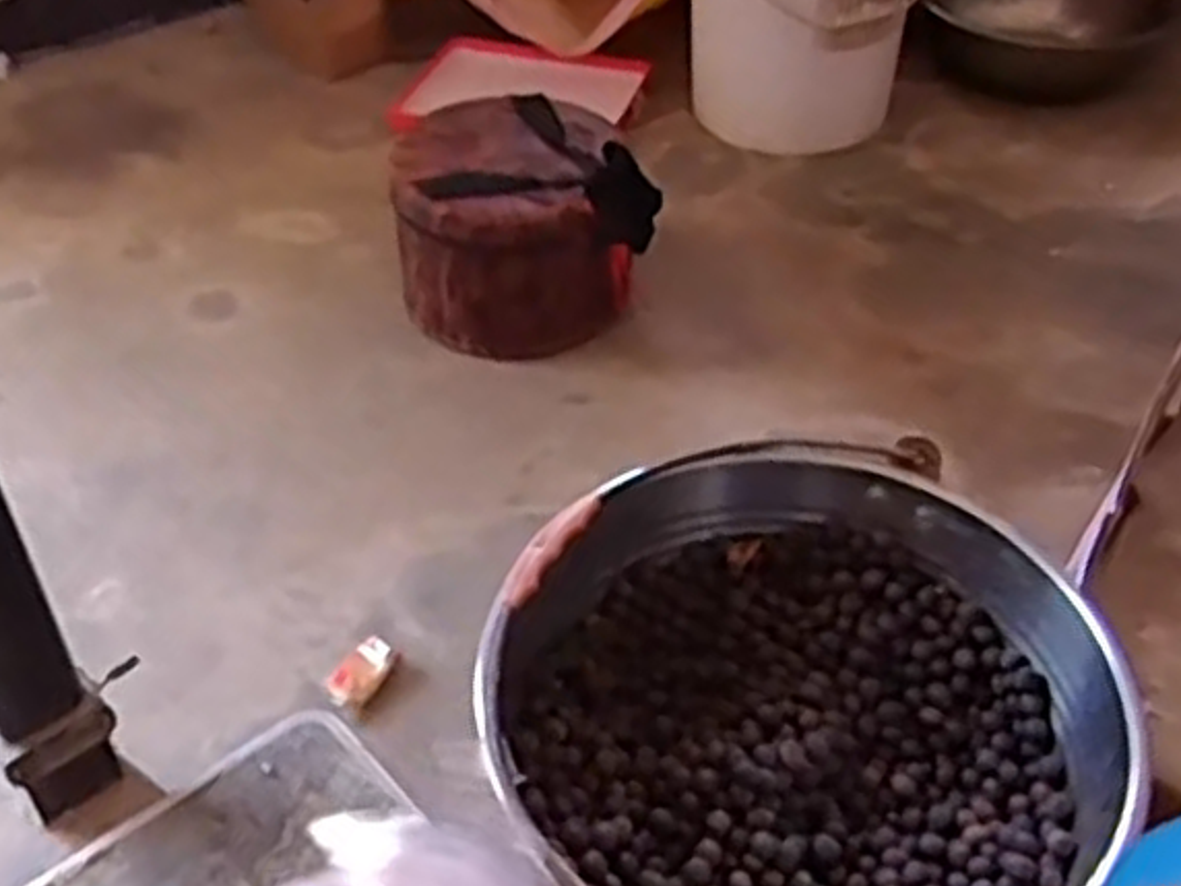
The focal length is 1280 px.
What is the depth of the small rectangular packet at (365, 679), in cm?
101.8
